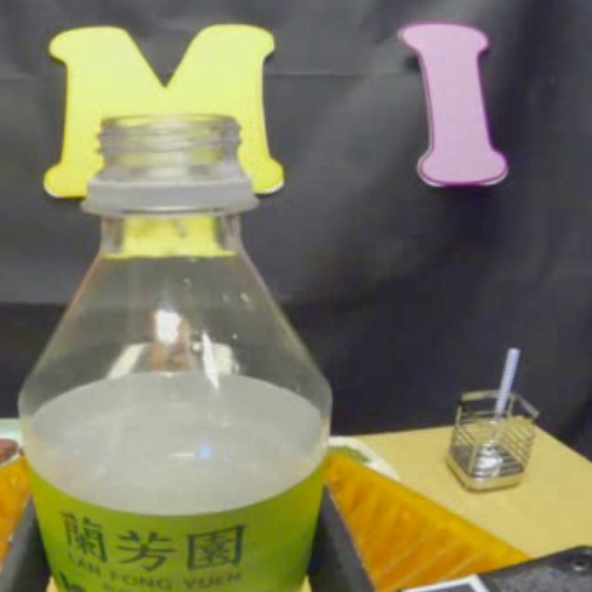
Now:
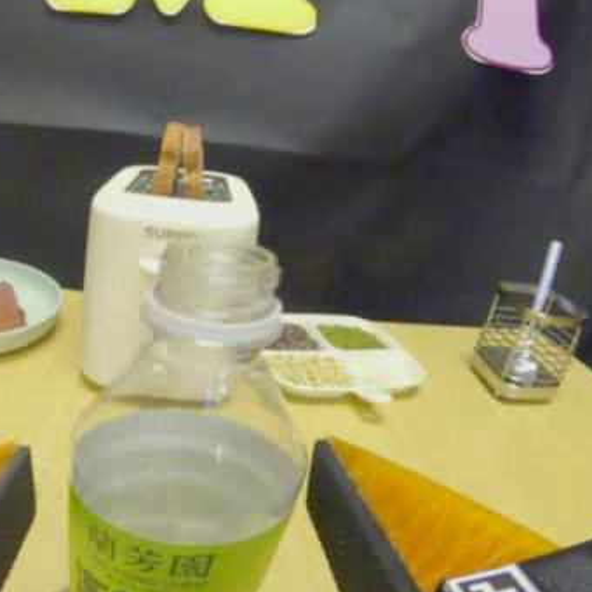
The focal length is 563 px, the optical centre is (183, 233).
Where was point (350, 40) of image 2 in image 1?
[316, 190]
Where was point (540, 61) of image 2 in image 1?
[495, 171]
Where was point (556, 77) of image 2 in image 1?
[513, 179]
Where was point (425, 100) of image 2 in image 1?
[391, 231]
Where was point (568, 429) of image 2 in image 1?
[533, 507]
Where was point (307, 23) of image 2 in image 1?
[275, 181]
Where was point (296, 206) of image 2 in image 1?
hidden
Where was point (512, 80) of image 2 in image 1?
[471, 193]
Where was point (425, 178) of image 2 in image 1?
[401, 301]
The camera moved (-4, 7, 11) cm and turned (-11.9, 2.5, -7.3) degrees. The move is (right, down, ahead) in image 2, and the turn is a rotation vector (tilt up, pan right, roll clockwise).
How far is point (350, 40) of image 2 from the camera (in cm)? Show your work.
Match in image 1: (316, 190)
Lens distortion: too large to triangulate
Depth ~ 63.9 cm
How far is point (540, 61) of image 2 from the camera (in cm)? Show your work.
Match in image 1: (495, 171)
Lens distortion: too large to triangulate
Depth ~ 64.1 cm
